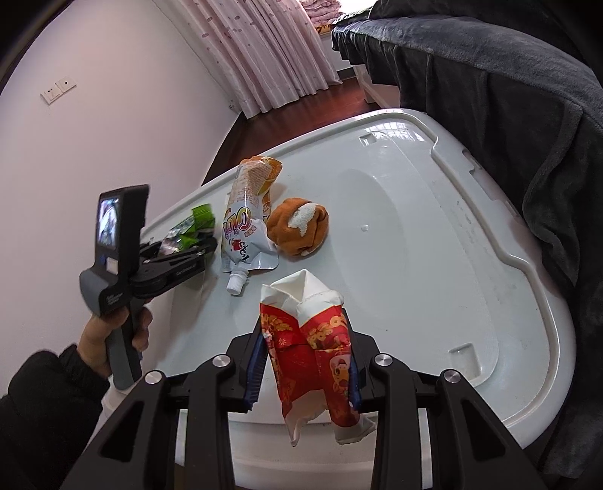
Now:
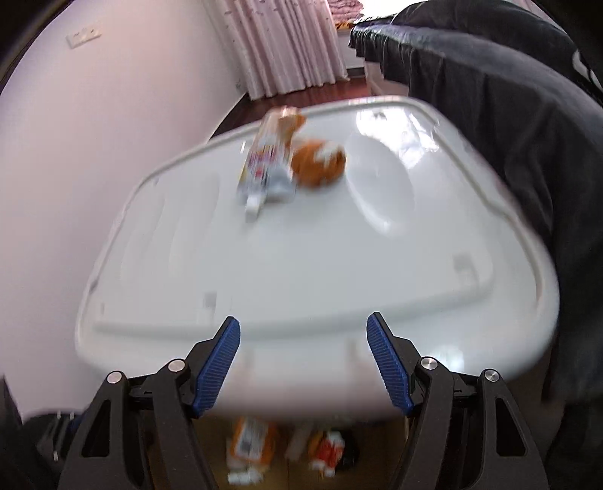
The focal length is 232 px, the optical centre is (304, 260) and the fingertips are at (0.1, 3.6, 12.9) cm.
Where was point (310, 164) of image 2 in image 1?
[286, 232]
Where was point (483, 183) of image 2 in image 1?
[494, 222]
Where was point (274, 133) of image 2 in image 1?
[246, 194]
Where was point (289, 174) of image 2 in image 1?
[268, 243]
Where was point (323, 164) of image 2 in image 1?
[300, 232]
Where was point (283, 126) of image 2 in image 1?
[256, 180]
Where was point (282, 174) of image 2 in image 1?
[262, 243]
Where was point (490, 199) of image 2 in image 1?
[502, 247]
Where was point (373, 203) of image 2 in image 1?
[359, 275]
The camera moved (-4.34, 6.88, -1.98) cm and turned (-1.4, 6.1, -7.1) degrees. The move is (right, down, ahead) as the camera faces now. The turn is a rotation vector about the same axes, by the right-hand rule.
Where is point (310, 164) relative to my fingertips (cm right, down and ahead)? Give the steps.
In image 1: (286, 232)
Lens distortion: too large to triangulate
Depth ≈ 23.4 cm
Right of the camera ≈ 0.7 cm
Down from the camera ≈ -10.3 cm
Offset = (right, down, depth) - fingertips = (0.7, -10.3, 23.4) - (0.1, 3.6, 12.9) = (0.6, -13.9, 10.5) cm
Is that point where the fingertips would close? no
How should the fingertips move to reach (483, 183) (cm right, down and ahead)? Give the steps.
In image 1: (494, 222)
Lens distortion: too large to triangulate
Depth ≈ 18.6 cm
Right of the camera ≈ 19.6 cm
Down from the camera ≈ -8.5 cm
Offset = (right, down, depth) - fingertips = (19.6, -8.5, 18.6) - (0.1, 3.6, 12.9) = (19.5, -12.1, 5.7) cm
Is that point where the fingertips would close? no
